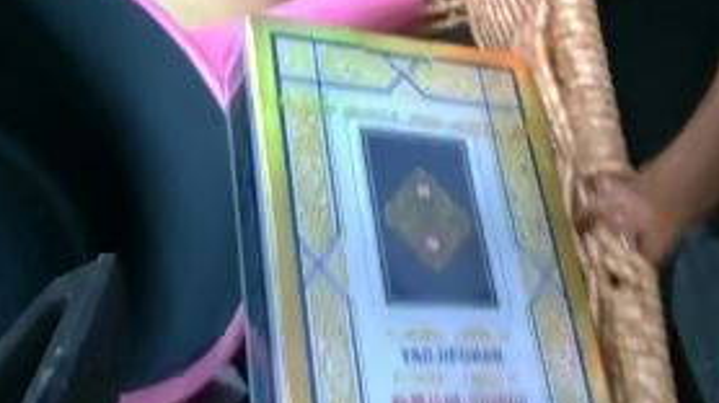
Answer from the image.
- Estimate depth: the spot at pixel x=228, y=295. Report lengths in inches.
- 5.9 inches
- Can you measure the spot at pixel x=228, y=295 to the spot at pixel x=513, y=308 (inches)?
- 2.0 inches
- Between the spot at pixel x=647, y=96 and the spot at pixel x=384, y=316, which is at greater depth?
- The spot at pixel x=647, y=96
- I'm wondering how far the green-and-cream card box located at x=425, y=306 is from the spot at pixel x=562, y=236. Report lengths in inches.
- 1.3 inches
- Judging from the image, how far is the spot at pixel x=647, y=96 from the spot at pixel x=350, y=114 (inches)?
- 4.2 inches
